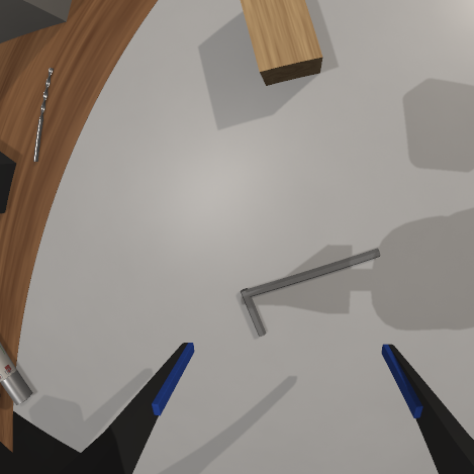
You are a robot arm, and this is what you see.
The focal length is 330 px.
In the comparison of the drill bit at (41, 117) and the hex key at (297, 279), the gripper's nearest is the hex key.
Measured at the fingertips, my distance to the battery at (2, 365) is 0.249 m.
With the gripper as reference, the point at (110, 375) sits to the left.
Pointing the fingers straight at the block at (282, 38) calls for a shift of 0.003 m to the left and 0.128 m up.
Relative to where the gripper currently aims, the point at (267, 62) lies 0.009 m to the left and 0.117 m up.
Along the gripper's pointing direction, the block at (282, 38) lies ahead of the fingertips by 0.015 m.
The axial distance from the jaws to the point at (110, 375) is 0.053 m.
Moving straight along its axis, the tool tip reaches the level of the point at (267, 62) after 0.016 m.
